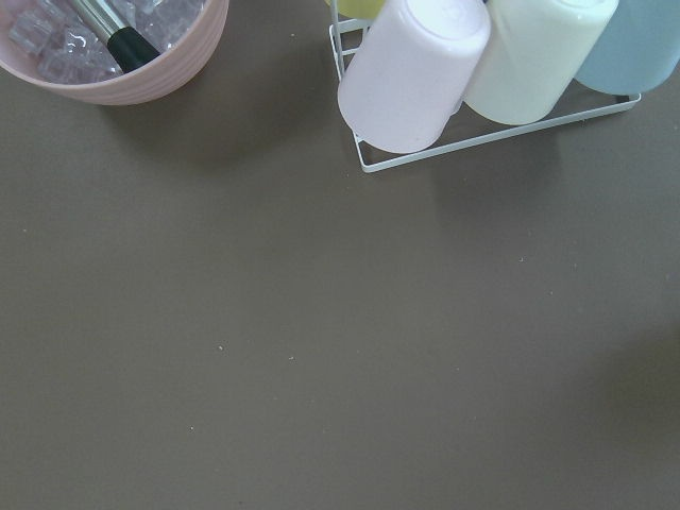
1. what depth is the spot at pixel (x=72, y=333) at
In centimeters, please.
roughly 41 cm
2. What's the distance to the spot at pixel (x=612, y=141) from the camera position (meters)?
roughly 0.40 m
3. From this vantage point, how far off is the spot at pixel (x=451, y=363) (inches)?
roughly 15 in
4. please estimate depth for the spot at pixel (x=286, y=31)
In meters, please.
roughly 0.44 m
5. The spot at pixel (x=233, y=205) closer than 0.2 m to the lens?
no
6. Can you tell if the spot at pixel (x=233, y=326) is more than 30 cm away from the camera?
yes
